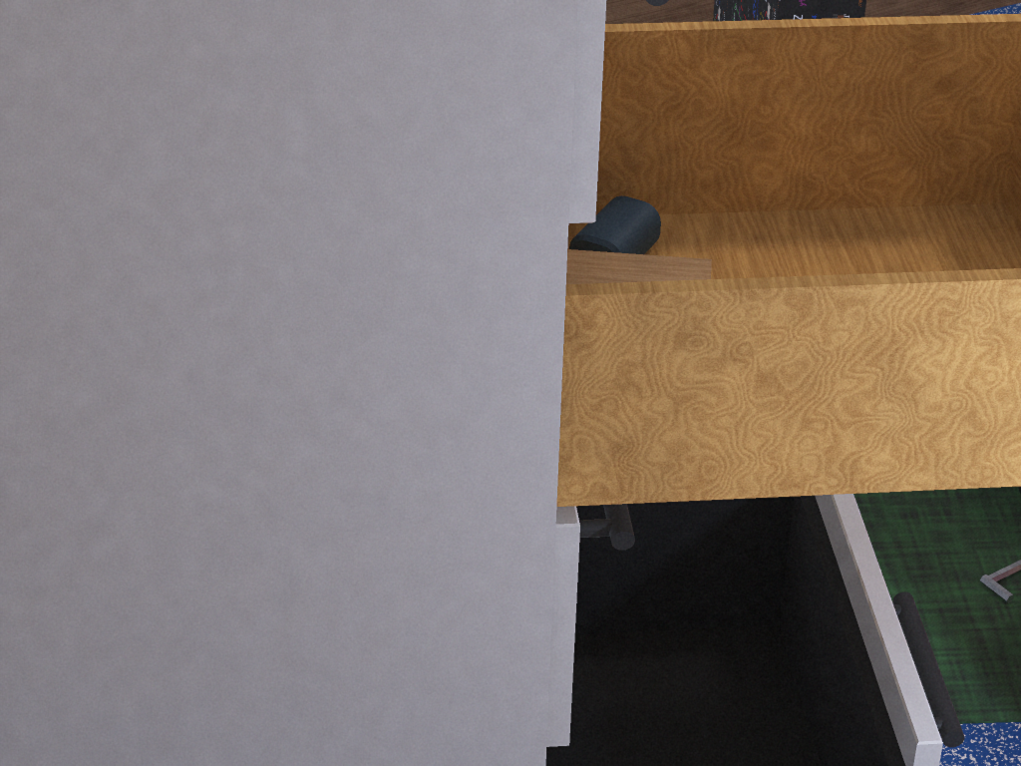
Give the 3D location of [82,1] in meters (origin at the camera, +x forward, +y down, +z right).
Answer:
(0.794, -0.130, -0.146)

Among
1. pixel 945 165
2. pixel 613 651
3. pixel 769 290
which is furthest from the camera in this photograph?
pixel 613 651

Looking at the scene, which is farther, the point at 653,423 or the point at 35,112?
the point at 653,423

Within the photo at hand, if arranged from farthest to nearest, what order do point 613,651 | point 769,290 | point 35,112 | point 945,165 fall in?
point 613,651
point 945,165
point 769,290
point 35,112

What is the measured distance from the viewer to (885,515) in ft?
4.61

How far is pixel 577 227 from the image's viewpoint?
113.1 centimetres

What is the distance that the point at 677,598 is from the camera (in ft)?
4.22

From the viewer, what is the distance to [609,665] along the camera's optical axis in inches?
50.15

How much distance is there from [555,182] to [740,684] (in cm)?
48.6

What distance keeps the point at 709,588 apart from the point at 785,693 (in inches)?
2.81

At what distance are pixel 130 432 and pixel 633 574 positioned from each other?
0.44 metres

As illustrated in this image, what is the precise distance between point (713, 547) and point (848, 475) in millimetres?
312

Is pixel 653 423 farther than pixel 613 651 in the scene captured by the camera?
No

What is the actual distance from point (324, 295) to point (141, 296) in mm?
68

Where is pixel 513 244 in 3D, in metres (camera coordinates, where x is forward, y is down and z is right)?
(0.868, -0.051, 0.001)

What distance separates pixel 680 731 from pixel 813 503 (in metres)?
0.14

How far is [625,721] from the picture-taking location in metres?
1.24

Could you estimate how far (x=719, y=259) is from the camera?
1.11 meters

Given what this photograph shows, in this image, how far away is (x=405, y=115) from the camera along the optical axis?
83.2 centimetres

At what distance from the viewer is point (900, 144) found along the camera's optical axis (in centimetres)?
113.3

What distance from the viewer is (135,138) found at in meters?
0.83

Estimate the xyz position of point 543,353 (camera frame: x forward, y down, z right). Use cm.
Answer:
(89.7, -1.1, 1.3)

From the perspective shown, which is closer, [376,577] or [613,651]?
[376,577]
